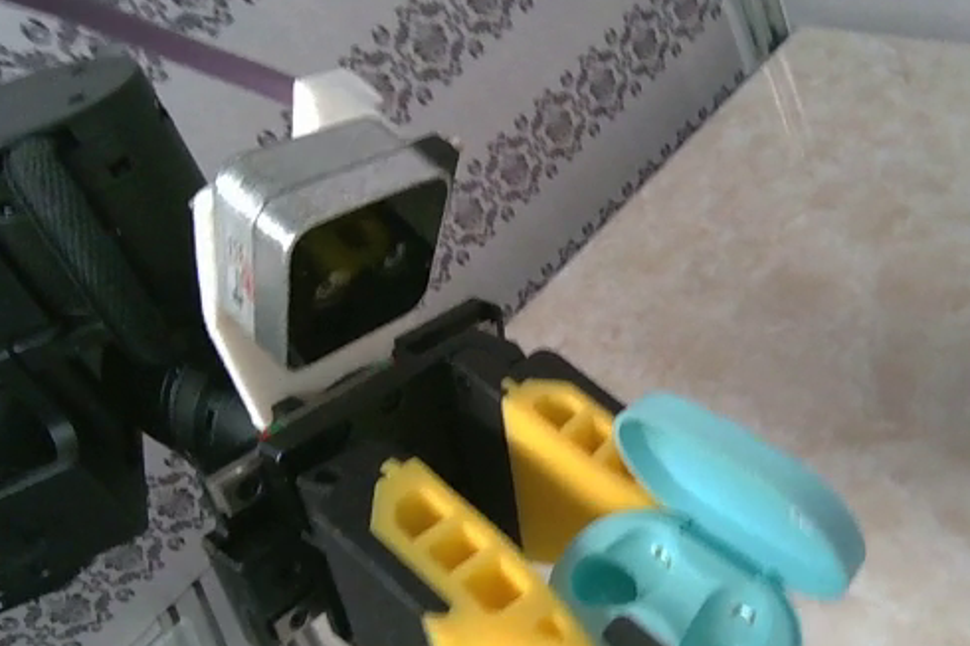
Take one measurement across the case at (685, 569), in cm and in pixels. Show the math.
Real size ≈ 5.2 cm
Endpoints: (597, 519), (800, 635)
Size in the image = √((800 - 597)² + (635 - 519)²) = 234 px
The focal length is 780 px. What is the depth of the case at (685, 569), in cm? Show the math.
Depth = focal length · real size / size in the image = 780 · 5.2 / 234 = 17.3 cm
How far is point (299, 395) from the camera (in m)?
0.195
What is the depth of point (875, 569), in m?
0.434
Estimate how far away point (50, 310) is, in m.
0.206
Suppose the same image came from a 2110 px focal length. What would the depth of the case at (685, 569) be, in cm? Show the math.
Depth = focal length · real size / size in the image = 2110 · 5.2 / 234 = 46.9 cm
